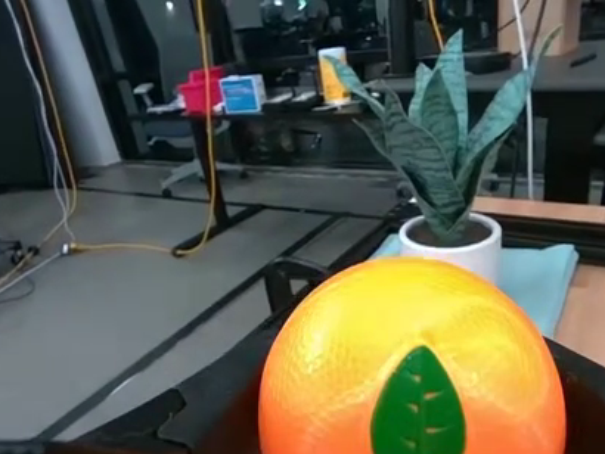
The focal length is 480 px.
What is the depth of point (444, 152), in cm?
39.6
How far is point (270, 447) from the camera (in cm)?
7.8
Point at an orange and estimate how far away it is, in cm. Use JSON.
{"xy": [413, 391], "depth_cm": 6.9}
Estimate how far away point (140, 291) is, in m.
2.34
